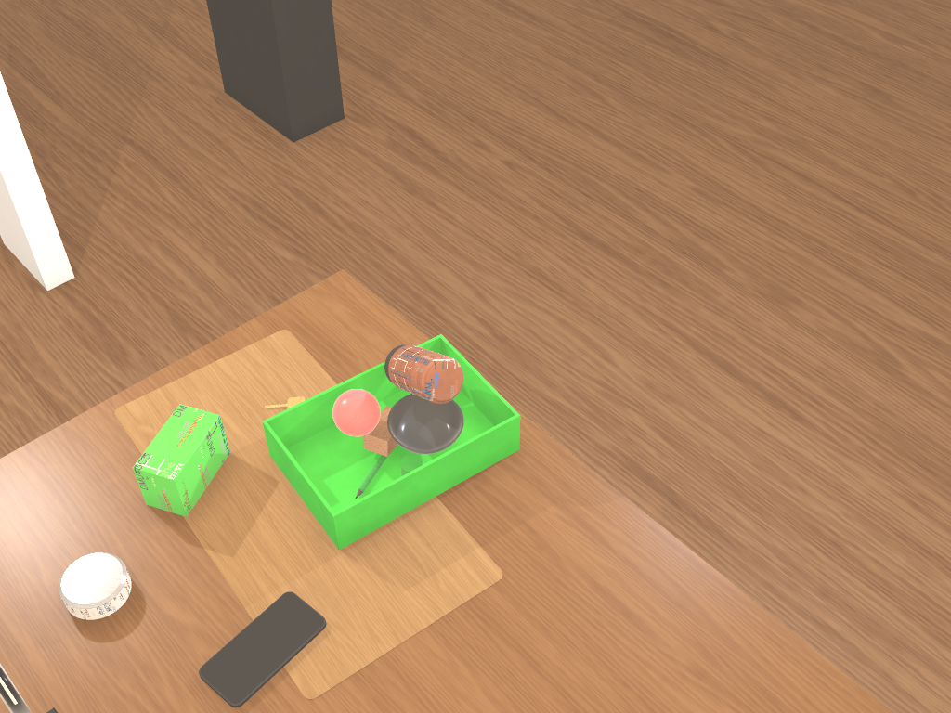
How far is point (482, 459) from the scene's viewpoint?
154.1 centimetres

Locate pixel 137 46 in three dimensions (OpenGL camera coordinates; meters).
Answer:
(-1.131, 1.038, -3.671)

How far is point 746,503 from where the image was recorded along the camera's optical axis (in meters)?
2.320

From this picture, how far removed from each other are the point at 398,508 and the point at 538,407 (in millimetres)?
1061

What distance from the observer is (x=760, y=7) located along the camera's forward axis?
3809mm

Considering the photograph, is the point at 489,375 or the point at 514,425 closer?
the point at 514,425

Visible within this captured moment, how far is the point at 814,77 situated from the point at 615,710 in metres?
2.708

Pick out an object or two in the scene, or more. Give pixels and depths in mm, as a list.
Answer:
- box (182, 460): 1472 mm
- ball (356, 412): 1505 mm

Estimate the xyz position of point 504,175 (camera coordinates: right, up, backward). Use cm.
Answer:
(8.4, 52.1, -314.5)

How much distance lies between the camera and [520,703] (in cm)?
131.2

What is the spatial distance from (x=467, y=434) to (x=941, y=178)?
2.105 m

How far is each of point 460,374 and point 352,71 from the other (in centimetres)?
227.6

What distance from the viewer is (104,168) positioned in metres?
3.189

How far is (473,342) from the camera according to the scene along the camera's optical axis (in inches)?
105.11

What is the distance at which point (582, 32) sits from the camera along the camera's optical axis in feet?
12.161

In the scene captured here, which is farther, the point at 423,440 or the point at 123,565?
the point at 423,440

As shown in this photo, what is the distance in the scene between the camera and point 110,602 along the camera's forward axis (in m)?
1.385
